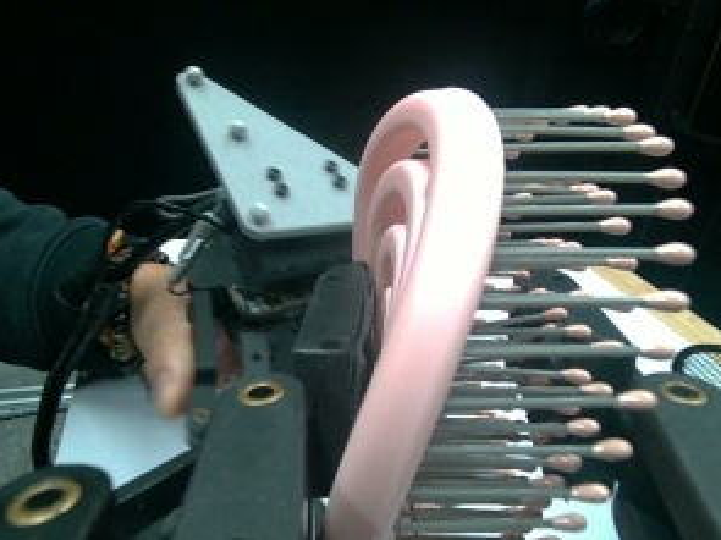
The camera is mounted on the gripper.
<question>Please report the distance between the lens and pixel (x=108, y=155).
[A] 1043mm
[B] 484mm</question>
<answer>[A]</answer>
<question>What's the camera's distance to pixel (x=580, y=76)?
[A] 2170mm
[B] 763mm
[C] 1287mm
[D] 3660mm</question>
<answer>[C]</answer>
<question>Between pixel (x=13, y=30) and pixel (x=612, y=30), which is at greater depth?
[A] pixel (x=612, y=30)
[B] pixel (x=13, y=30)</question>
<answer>[A]</answer>
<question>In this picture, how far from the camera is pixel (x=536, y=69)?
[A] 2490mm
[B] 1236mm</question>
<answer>[B]</answer>
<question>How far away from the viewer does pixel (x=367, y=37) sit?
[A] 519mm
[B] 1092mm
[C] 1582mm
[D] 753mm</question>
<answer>[B]</answer>
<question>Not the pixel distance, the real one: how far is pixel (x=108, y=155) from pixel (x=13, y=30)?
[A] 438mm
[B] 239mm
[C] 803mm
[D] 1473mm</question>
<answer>[B]</answer>
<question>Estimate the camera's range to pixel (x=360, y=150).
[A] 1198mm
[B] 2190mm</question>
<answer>[A]</answer>
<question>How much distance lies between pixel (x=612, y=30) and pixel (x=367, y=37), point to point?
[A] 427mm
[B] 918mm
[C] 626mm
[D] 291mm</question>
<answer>[C]</answer>
